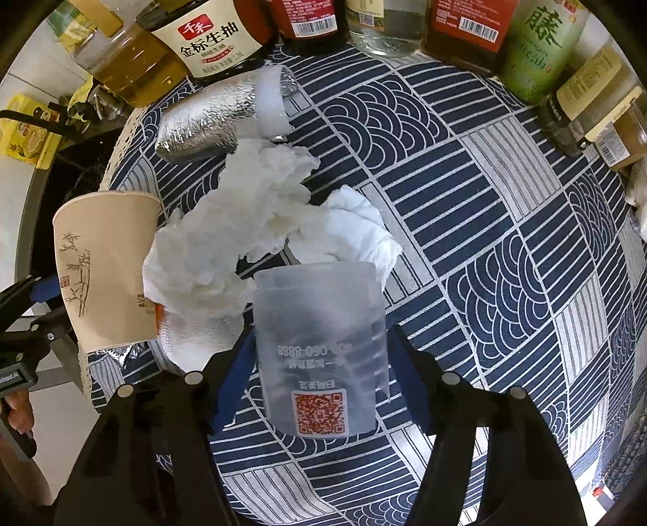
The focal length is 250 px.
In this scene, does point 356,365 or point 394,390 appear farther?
point 394,390

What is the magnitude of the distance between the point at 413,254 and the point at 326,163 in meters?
0.080

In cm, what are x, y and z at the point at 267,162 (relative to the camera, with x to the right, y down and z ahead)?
(-2.6, -5.2, 11.2)

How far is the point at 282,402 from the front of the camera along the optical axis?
0.086 m

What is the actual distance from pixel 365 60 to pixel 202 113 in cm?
13.8

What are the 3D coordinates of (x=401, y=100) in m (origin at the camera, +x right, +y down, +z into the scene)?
(0.060, -0.124, 0.146)

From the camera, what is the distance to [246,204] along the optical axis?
0.360 feet

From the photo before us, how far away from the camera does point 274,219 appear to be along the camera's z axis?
0.404 feet

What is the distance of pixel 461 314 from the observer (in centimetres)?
13.3

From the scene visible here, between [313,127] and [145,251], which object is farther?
[313,127]

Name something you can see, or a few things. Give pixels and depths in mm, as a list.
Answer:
- frosted plastic cup (320, 348): 88 mm

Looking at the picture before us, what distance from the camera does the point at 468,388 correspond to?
0.221 ft

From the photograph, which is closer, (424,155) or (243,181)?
(243,181)

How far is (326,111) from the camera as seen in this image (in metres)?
0.155

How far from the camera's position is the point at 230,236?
0.111 m

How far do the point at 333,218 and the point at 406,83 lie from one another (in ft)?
0.437

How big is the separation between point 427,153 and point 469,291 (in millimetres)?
93

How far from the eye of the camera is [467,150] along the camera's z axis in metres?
0.137
